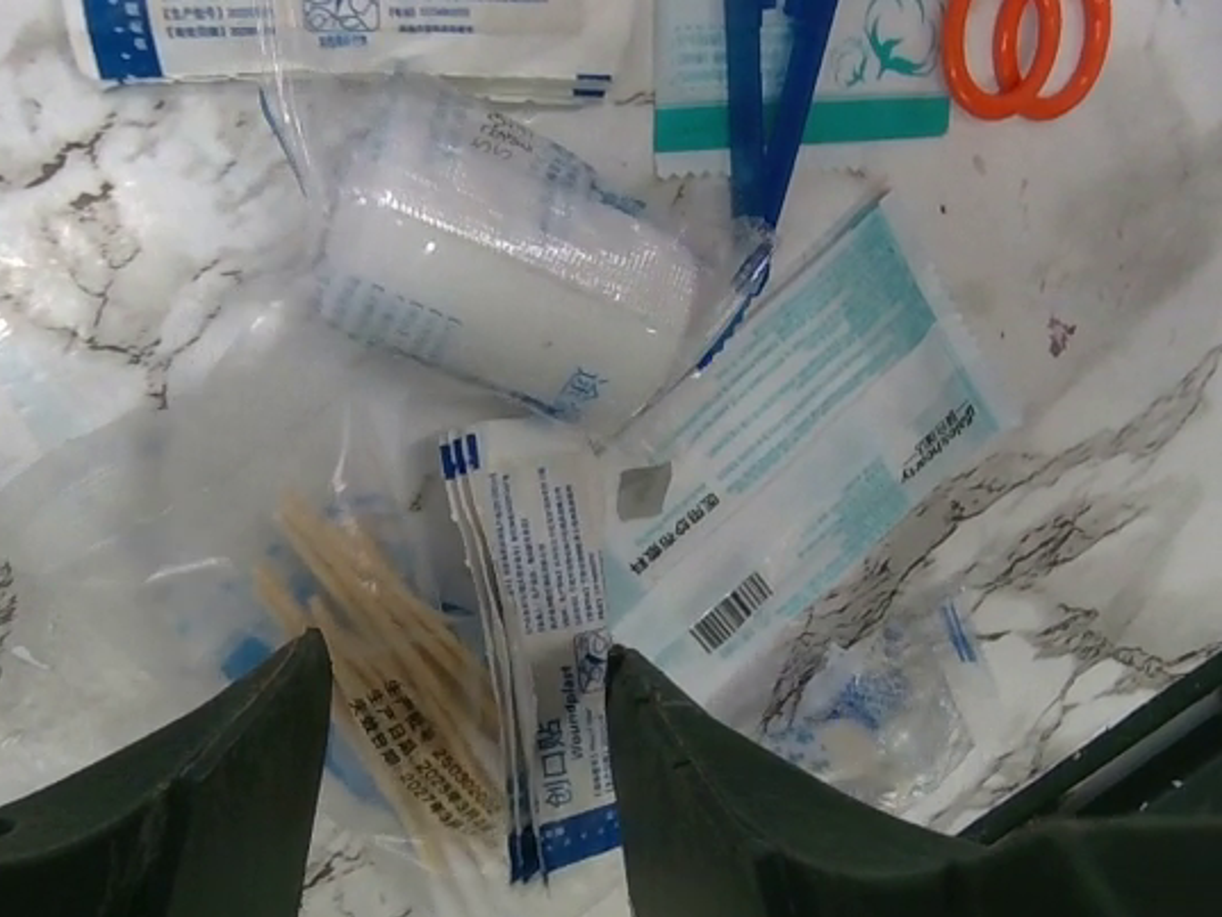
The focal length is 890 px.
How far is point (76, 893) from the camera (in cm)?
6.1
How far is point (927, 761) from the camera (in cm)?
21.9
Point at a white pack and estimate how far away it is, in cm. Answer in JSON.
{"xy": [531, 51], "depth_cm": 13.8}
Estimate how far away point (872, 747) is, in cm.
21.3
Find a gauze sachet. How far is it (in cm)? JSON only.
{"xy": [849, 397], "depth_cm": 18.0}
